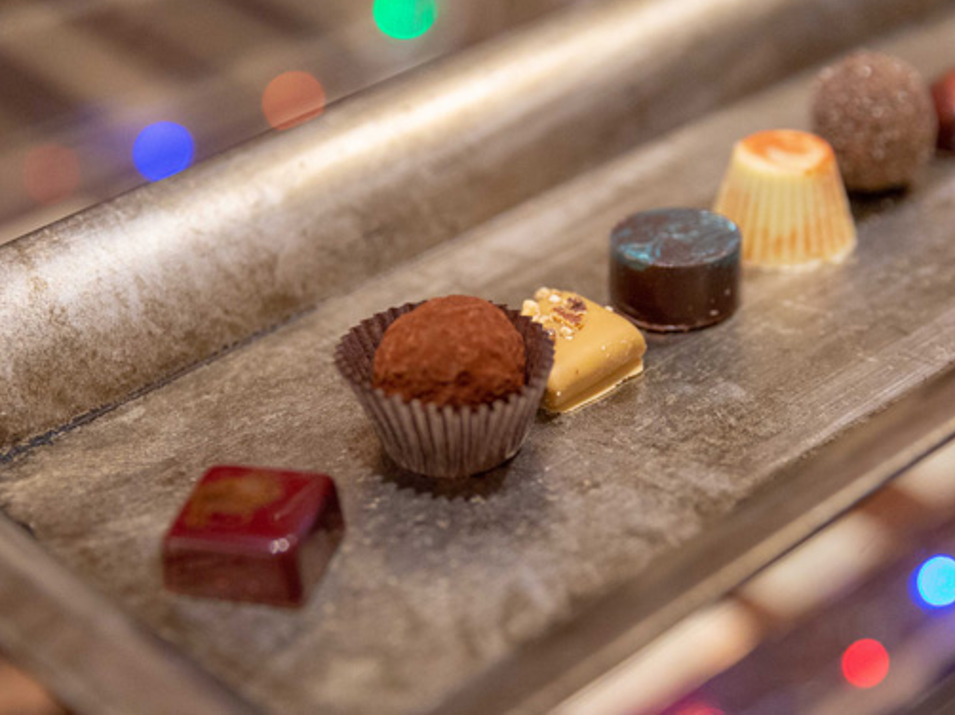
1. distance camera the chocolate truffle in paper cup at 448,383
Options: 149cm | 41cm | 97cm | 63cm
41cm
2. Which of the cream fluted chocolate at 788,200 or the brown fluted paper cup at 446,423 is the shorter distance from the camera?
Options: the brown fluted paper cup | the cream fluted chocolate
the brown fluted paper cup
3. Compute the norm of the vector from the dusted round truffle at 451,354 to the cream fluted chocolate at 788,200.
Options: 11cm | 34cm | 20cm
11cm
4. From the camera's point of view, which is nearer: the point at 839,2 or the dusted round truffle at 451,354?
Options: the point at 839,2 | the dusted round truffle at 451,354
the dusted round truffle at 451,354
